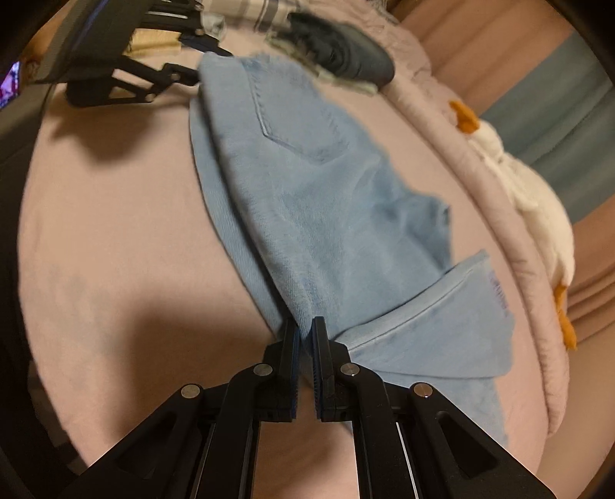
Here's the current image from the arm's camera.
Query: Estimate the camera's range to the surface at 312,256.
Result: 144 millimetres
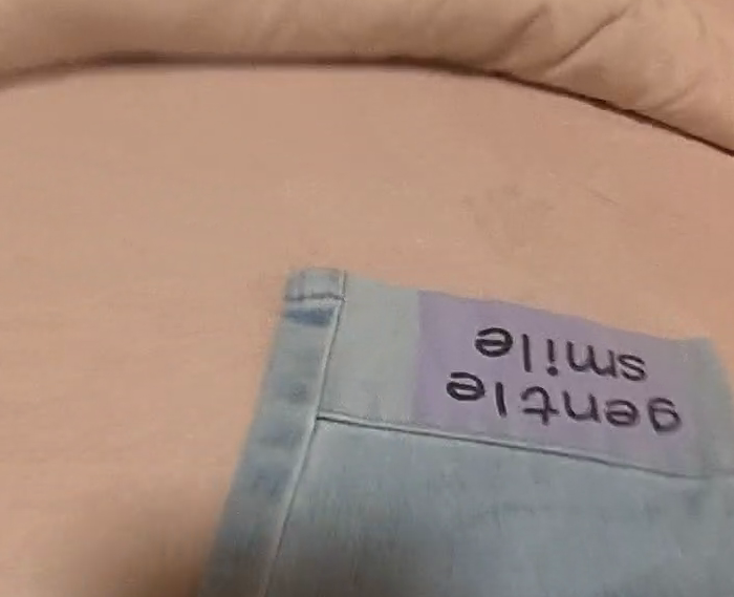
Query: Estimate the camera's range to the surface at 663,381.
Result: 202 millimetres
